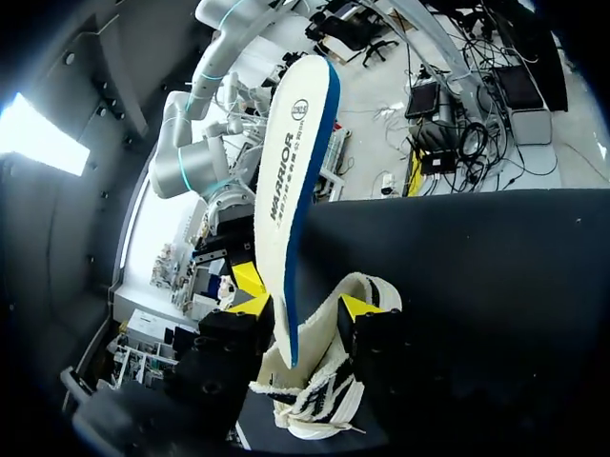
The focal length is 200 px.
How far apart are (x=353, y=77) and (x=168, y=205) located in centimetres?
416.1

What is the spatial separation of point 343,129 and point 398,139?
74.2cm

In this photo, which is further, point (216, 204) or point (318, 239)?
point (318, 239)

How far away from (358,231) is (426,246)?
115mm

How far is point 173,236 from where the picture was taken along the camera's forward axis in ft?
11.711

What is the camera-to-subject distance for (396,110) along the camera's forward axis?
1.429 metres

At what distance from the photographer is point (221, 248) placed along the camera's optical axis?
22.7 centimetres

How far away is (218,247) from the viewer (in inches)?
8.91

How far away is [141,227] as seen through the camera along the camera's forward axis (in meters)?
3.201

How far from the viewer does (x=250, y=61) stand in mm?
3855

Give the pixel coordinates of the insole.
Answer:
(291, 162)

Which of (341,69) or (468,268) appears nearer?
(468,268)

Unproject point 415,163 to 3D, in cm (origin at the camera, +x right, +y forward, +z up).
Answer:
(66.6, 107.5, 37.3)

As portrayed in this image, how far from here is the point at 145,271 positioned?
327.4 centimetres

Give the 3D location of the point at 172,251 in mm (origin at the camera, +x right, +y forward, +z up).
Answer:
(-2854, 3561, -596)

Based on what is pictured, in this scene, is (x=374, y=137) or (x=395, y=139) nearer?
(x=395, y=139)

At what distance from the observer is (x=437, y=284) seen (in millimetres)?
167

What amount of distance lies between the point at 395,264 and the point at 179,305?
4.613 meters
